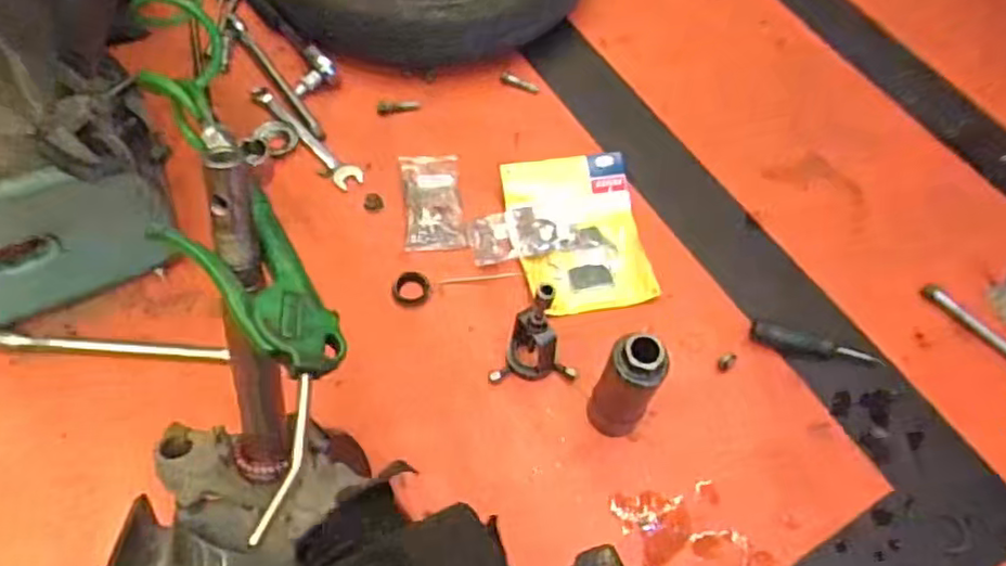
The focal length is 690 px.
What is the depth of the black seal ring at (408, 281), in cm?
76.2
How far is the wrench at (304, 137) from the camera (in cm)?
85.9
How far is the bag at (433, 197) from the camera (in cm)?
81.6
